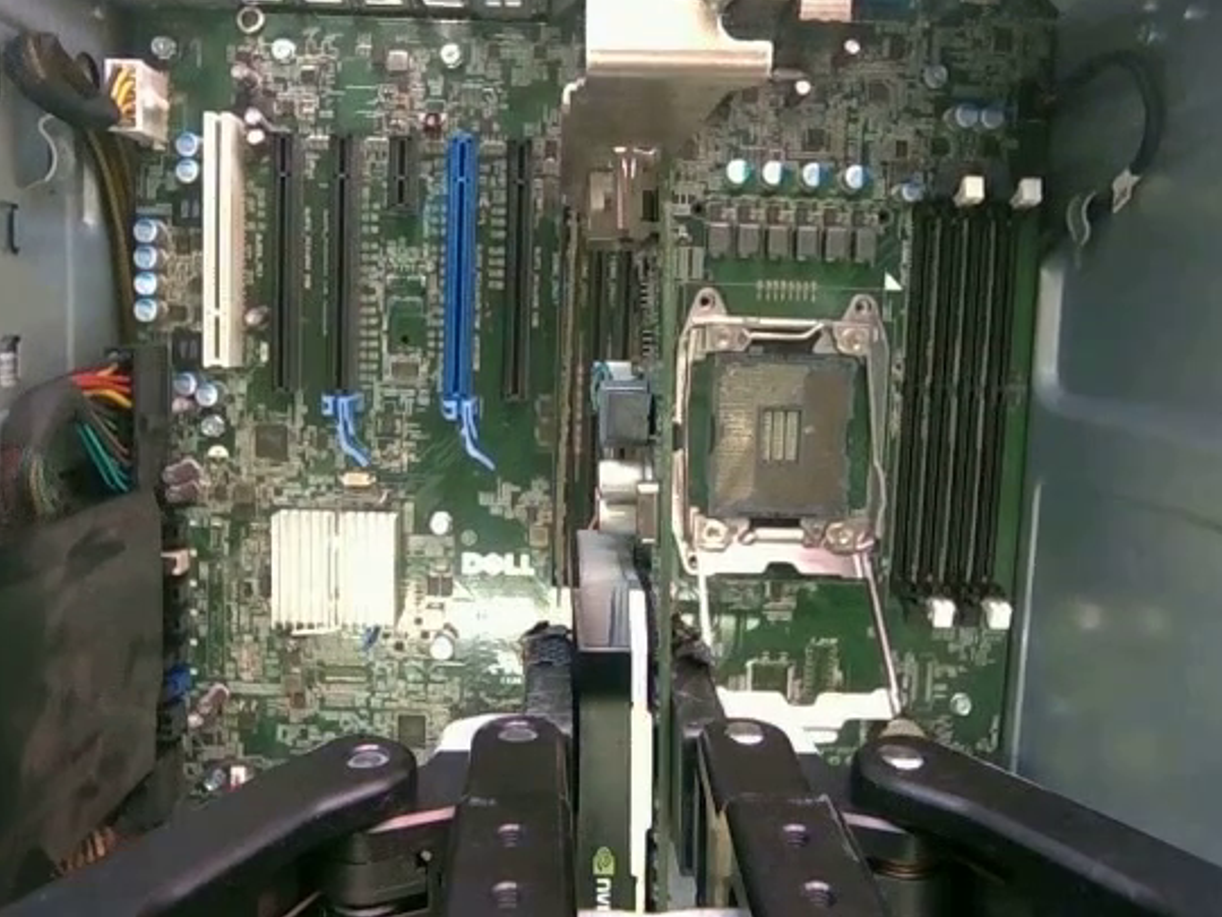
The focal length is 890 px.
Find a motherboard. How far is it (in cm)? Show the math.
Position in the image: (381, 313)
Edges: (177, 401), (1025, 384)
Span in the image = √((1025 - 177)² + (401 - 384)²) = 848 px
Actual span ≈ 30.3 cm
Distance = focal length · actual span / span in the image = 890 · 30.3 / 848 = 31.8 cm
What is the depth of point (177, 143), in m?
0.304
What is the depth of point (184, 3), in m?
0.302
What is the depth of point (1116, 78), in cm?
27.5
